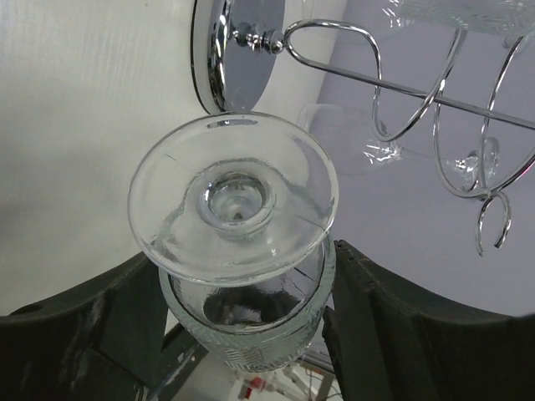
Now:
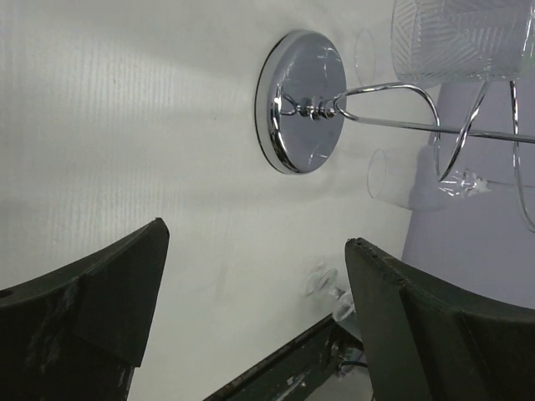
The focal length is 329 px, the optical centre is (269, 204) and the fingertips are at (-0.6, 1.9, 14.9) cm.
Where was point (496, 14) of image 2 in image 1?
out of view
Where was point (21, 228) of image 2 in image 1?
out of view
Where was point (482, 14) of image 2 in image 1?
out of view
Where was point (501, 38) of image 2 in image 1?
out of view
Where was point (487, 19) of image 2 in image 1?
out of view
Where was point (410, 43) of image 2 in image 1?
out of view
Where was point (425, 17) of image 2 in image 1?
out of view
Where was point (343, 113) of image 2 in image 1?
[290, 50]
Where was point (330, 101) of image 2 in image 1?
[277, 32]
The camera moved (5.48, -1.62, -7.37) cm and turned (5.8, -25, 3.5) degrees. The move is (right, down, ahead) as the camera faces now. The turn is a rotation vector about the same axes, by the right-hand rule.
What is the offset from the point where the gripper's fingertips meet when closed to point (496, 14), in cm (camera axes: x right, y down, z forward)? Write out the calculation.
In image 1: out of view, so can't triangulate
Estimated depth ≈ 16.7 cm
Right of the camera ≈ 11.7 cm
Down from the camera ≈ -9.8 cm
Offset = (right, down, depth) - fingertips = (11.7, -9.8, 16.7) - (-0.6, 1.9, 14.9) = (12.3, -11.7, 1.8) cm
Between the fingers? no
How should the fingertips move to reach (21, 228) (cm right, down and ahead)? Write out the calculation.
In image 1: out of view, so can't triangulate
Estimated depth ≈ 18.1 cm
Right of the camera ≈ -13.9 cm
Down from the camera ≈ 1.3 cm
Offset = (right, down, depth) - fingertips = (-13.9, 1.3, 18.1) - (-0.6, 1.9, 14.9) = (-13.3, -0.6, 3.2) cm
Between the fingers? no
